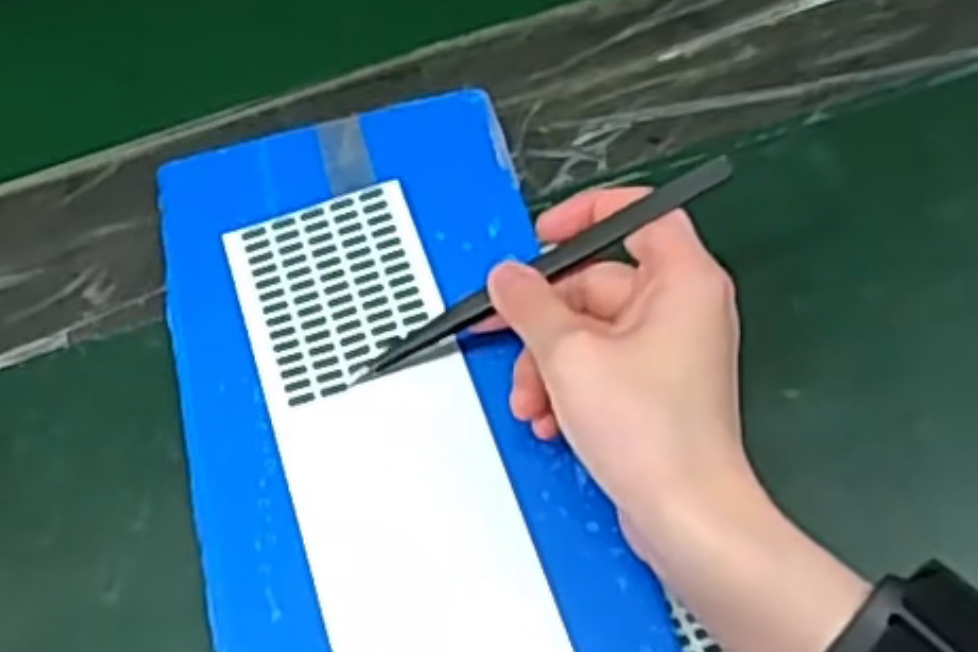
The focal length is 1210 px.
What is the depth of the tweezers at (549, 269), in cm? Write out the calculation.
Edges: (354, 382), (731, 167)
Actual size parallel to the image plane ≈ 13.6 cm
Size in pixels = √((731 - 354)² + (382 - 167)²) = 434 px
Distance = focal length × actual size / size in pixels = 1210 × 13.6 / 434 = 37.9 cm
